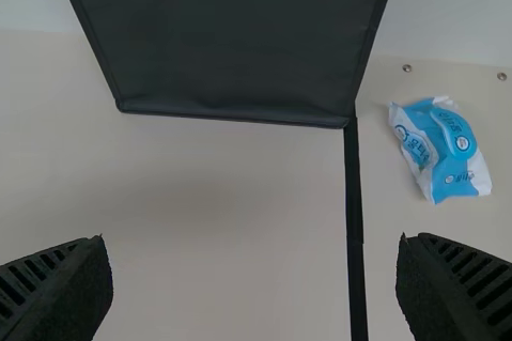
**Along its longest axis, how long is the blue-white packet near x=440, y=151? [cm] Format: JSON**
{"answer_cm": 12.7}

